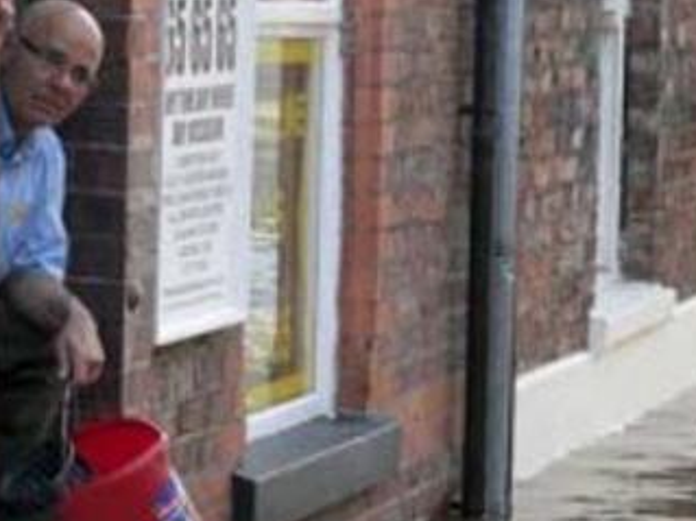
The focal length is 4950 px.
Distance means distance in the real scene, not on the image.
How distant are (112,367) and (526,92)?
4349 mm

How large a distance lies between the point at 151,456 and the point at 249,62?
2338 mm

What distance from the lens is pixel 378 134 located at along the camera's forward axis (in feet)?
43.3

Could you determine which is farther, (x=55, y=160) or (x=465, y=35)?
(x=465, y=35)

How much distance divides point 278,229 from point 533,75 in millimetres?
2356

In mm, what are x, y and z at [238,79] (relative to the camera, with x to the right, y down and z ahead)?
(-263, -437, 11958)

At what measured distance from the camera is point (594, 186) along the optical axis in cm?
1617

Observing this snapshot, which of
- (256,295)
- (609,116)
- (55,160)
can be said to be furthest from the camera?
(609,116)

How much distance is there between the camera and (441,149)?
1397cm

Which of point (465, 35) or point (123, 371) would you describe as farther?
point (465, 35)

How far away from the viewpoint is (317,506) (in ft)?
40.9

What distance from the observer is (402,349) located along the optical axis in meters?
13.6

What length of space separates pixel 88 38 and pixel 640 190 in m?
7.86

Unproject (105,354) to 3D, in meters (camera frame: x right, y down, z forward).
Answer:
(-0.53, 0.21, 10.84)

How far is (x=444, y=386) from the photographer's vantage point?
14.2m

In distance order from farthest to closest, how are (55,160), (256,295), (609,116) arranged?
(609,116), (256,295), (55,160)

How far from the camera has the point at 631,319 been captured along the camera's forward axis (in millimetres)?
17069

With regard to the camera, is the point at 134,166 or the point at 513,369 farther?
the point at 513,369

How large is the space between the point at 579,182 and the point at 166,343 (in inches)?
186

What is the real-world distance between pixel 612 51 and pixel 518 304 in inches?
97.0

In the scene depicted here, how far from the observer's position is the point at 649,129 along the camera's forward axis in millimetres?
17736

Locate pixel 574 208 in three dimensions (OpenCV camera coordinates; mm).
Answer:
(725, -167, 15804)

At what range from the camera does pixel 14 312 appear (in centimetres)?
1000
